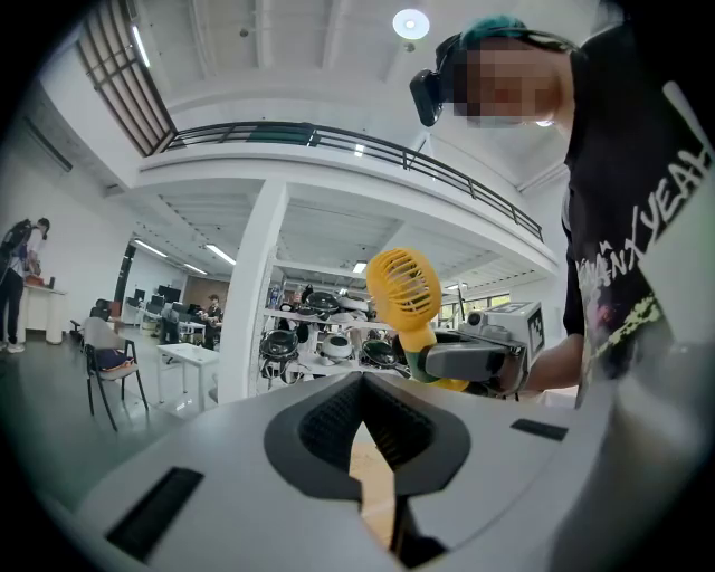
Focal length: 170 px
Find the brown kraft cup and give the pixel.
I can't find the brown kraft cup in this picture.
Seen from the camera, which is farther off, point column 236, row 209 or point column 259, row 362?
Point column 236, row 209.
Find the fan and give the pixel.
column 403, row 293
